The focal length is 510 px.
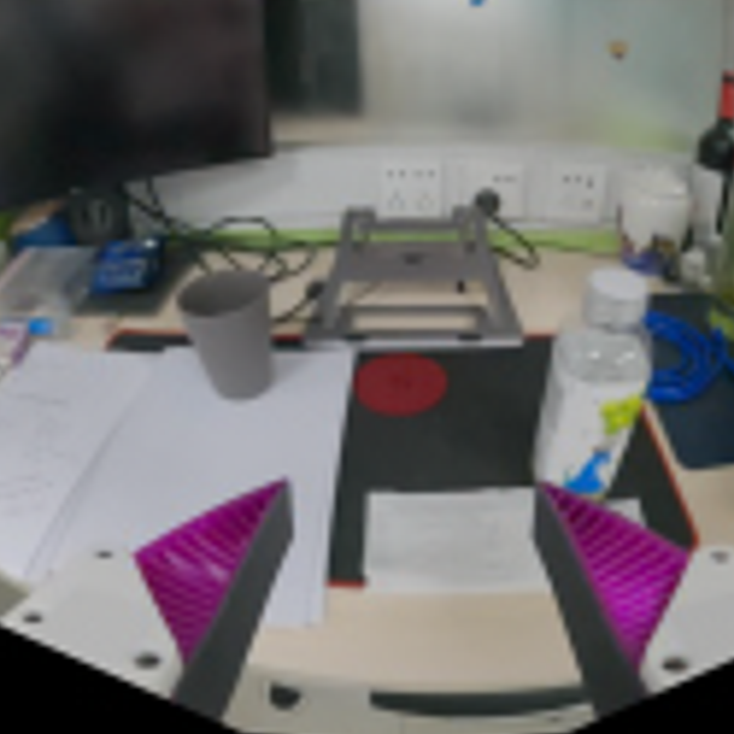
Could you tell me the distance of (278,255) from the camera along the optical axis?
712 mm

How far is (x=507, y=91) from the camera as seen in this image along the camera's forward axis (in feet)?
1.92

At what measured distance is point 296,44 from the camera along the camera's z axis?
0.57m

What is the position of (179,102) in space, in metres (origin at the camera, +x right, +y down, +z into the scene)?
(-0.239, -0.313, 0.540)

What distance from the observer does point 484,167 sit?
62.6 centimetres

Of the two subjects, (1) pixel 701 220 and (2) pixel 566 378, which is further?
(1) pixel 701 220

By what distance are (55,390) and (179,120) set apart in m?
0.36

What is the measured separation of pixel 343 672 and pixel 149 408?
1.024 ft

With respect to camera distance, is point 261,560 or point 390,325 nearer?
point 261,560

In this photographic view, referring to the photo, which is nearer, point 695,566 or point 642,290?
point 695,566

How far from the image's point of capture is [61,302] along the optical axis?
0.57m

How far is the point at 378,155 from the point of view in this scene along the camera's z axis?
640 millimetres

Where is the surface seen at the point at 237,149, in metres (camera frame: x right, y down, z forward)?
(-0.169, -0.269, 0.596)

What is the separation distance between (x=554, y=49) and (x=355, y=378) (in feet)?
1.60

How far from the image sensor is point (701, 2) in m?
0.45

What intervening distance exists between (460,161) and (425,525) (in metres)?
0.47

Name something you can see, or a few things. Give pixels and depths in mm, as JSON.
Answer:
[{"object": "white sheet", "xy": [449, 537], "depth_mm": 355}, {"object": "small white container", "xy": [619, 308], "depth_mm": 255}, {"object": "black mat", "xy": [443, 419], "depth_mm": 451}, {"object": "grey cup", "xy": [231, 331], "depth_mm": 413}, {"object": "desk", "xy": [408, 637], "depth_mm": 298}]

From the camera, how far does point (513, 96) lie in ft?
1.94
